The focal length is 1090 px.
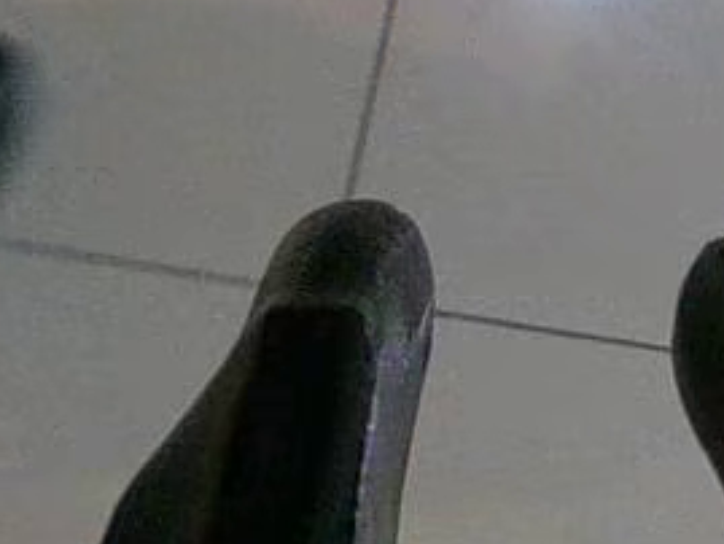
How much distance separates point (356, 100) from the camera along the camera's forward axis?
66.2cm

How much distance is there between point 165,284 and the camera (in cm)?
65.3

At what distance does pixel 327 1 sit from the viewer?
25.31 inches

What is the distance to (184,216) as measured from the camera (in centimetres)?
64.8

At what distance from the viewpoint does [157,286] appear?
2.138ft

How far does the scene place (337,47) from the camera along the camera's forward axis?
2.137 feet

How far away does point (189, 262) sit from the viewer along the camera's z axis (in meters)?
0.656

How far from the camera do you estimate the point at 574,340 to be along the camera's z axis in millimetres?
721
